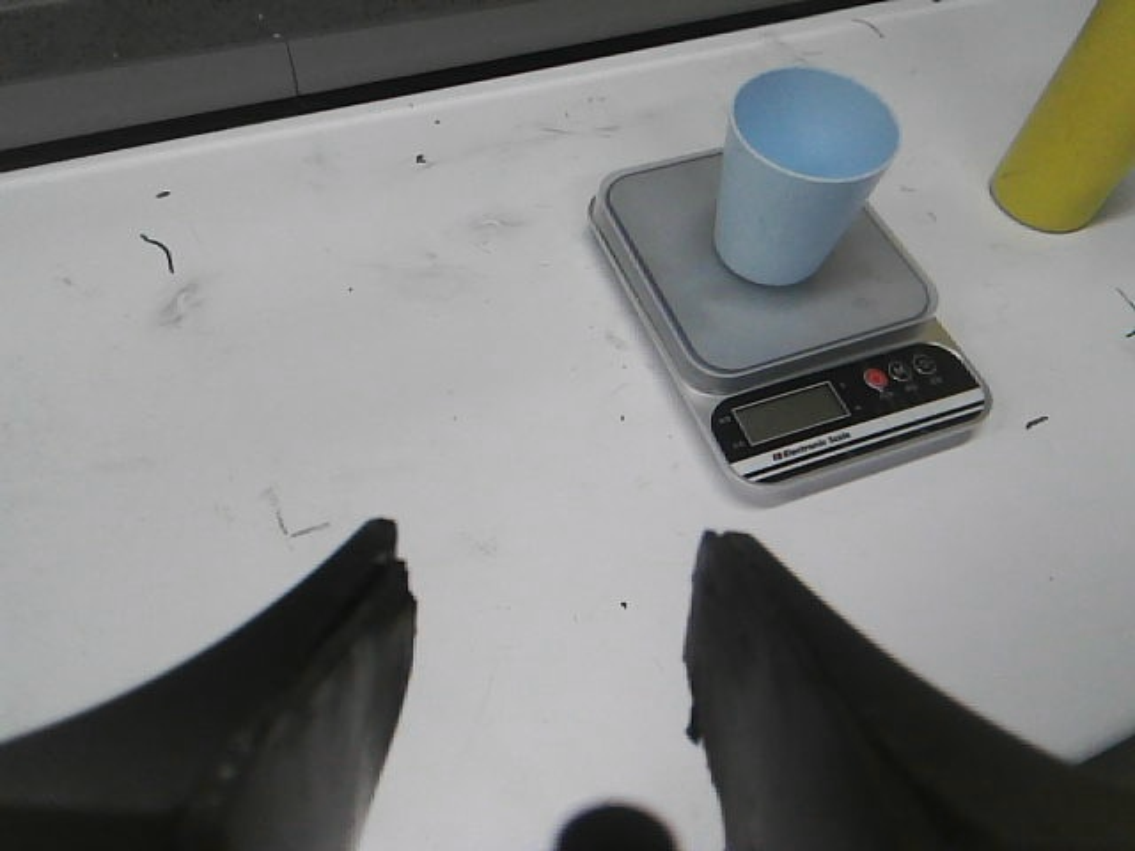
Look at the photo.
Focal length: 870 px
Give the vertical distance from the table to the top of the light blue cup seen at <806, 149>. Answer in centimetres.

Approx. 12.2cm.

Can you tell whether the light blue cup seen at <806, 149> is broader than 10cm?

No.

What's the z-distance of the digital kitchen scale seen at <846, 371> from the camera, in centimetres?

Approx. 43.3cm.

